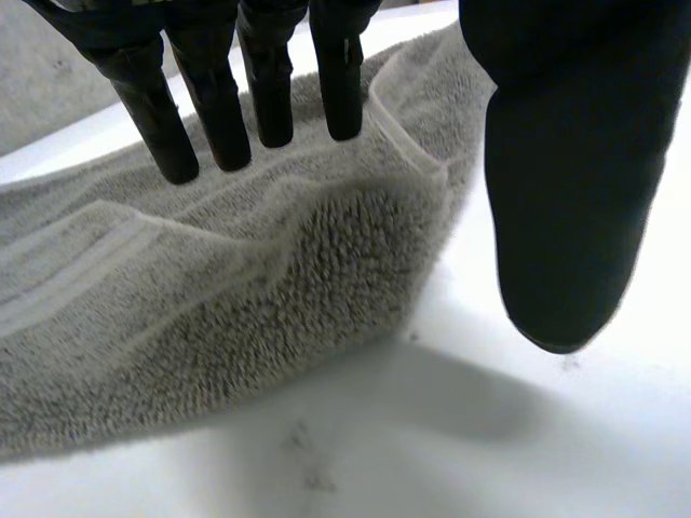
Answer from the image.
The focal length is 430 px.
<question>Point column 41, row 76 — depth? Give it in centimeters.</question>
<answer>Approximately 59.4 cm.</answer>
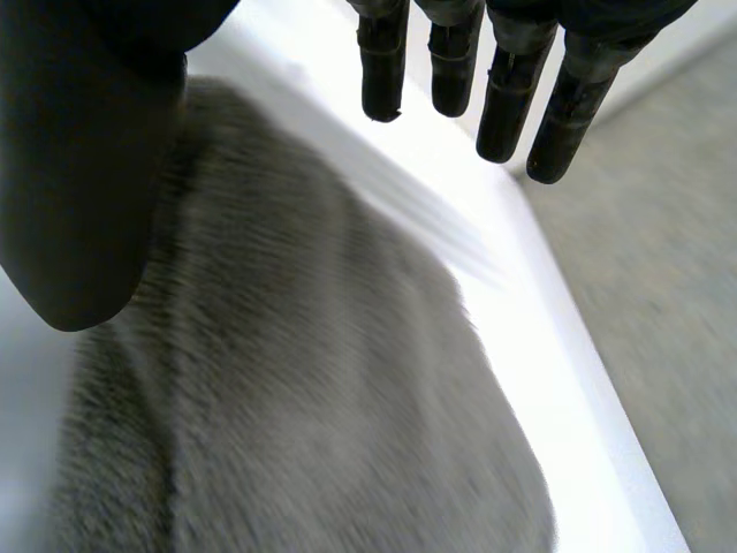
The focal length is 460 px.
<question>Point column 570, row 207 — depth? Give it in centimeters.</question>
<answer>Approximately 79.8 cm.</answer>
